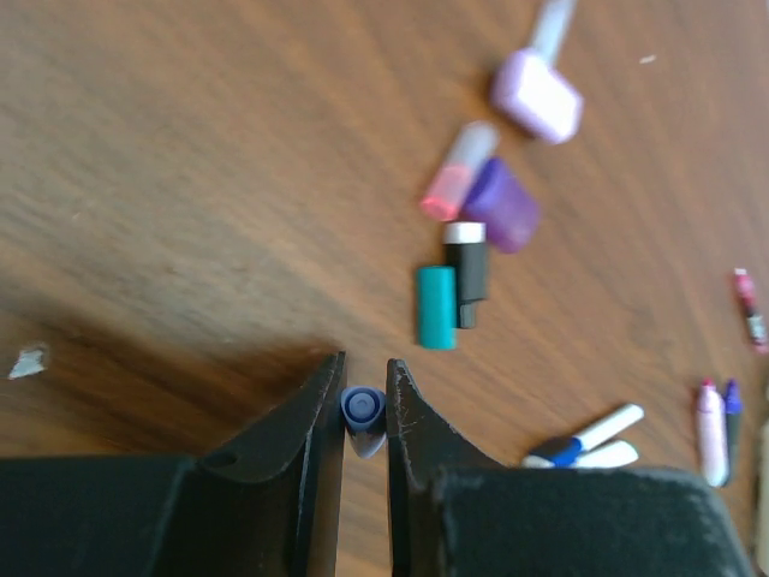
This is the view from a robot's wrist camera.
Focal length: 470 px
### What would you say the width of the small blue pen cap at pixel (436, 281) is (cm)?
about 1.4 cm

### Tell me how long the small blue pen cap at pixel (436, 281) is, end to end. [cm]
about 3.1 cm

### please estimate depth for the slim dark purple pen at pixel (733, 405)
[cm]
about 38.5 cm

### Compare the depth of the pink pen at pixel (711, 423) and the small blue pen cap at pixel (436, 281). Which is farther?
the pink pen

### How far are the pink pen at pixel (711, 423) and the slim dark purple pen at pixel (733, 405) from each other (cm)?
about 4.1 cm

